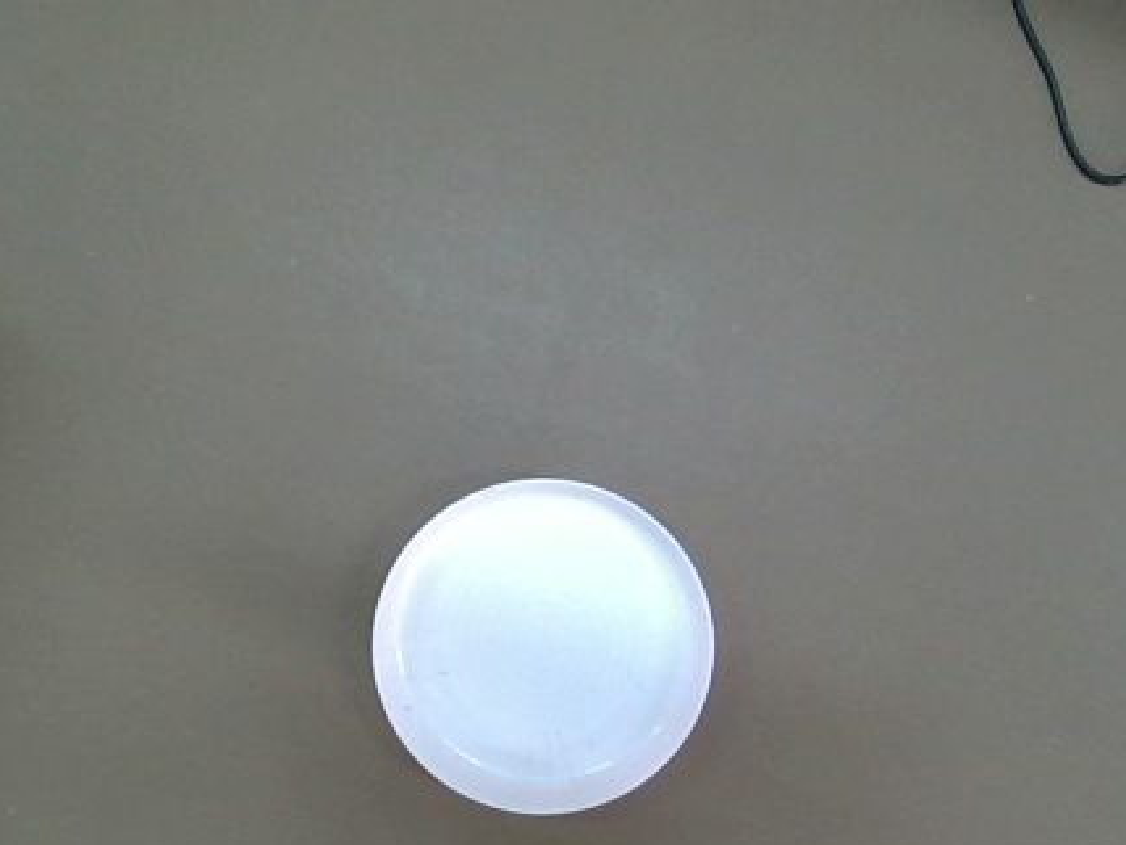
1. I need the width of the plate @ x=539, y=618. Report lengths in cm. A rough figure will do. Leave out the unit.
18
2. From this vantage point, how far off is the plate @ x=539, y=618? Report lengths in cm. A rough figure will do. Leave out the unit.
56
